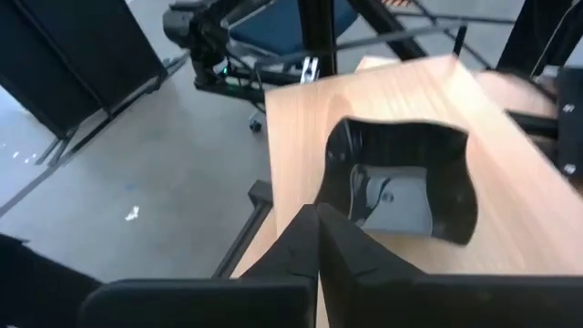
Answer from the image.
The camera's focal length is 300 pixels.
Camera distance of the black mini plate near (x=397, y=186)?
0.20 m, roughly.
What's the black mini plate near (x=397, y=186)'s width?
It measures about 0.09 m.
